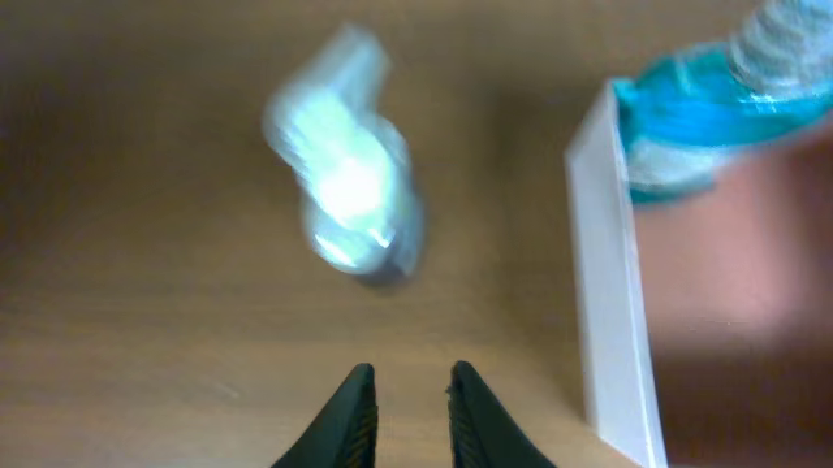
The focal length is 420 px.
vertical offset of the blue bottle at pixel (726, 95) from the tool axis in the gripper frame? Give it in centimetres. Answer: 4.8 centimetres up.
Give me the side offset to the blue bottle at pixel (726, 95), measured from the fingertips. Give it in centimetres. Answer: 12.6 centimetres right.
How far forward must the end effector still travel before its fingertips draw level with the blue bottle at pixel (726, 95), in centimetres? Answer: 10.6 centimetres.
